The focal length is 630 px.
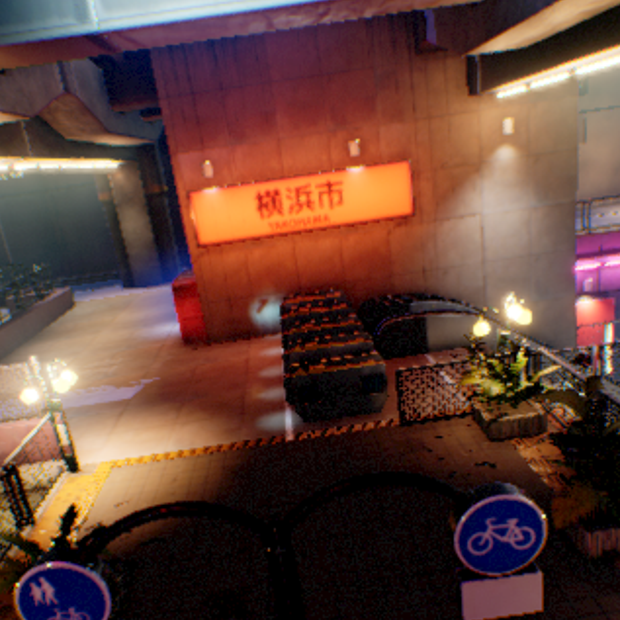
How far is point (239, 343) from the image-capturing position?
2010 cm

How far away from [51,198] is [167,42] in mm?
35791

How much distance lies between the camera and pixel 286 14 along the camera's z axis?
12.2 metres

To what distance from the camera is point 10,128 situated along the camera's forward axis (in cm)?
1697

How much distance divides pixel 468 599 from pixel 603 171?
47.3 metres

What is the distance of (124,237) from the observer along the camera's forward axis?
32.9m

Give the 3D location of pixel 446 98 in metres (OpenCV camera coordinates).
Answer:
(4.04, -6.04, 19.50)

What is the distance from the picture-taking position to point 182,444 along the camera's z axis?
12773 mm

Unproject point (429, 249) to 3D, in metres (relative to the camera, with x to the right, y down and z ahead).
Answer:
(3.81, -1.77, 20.39)

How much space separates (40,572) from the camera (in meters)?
3.44

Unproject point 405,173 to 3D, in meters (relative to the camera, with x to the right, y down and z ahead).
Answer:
(2.90, -3.97, 19.68)

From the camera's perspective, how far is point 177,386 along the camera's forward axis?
16668 mm

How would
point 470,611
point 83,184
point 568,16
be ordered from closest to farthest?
point 470,611 < point 568,16 < point 83,184

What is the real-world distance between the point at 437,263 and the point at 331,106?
18.8ft

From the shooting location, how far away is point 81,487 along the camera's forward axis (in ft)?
37.5

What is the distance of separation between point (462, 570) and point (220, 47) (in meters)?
17.9

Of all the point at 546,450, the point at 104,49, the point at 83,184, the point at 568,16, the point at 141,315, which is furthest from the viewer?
the point at 83,184

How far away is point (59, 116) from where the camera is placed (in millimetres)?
19510

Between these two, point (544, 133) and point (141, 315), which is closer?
point (544, 133)

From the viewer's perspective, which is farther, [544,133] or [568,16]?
[544,133]

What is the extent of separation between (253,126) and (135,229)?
1539 cm

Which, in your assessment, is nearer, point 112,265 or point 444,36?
point 444,36

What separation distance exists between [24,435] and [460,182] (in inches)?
565
